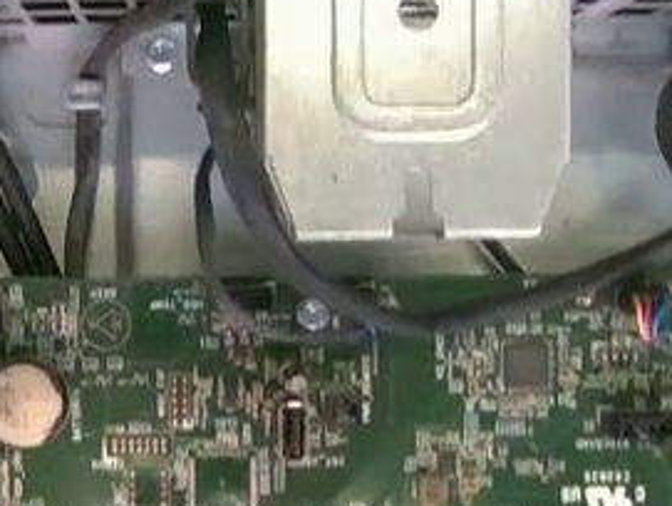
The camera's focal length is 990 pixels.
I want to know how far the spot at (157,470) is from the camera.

Approx. 23.7 centimeters.

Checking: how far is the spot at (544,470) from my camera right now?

Approx. 25.0 centimeters.

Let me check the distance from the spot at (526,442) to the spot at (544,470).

Approx. 0.8 centimeters.

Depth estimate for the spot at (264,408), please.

Approx. 24.0 centimeters.

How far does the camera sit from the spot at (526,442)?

Approx. 24.9 centimeters.

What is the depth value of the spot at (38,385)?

Approx. 22.7 centimeters.

